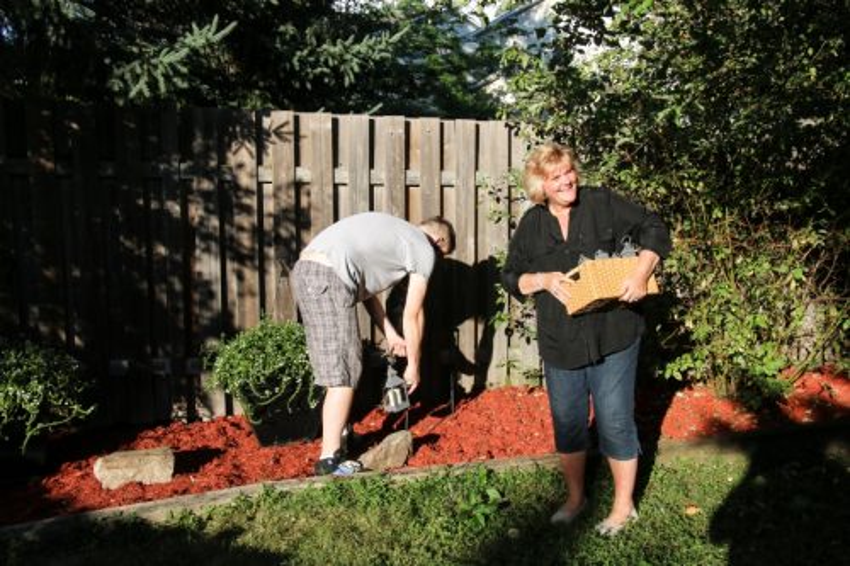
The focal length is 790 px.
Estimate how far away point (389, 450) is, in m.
4.301
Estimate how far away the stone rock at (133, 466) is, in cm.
401.2
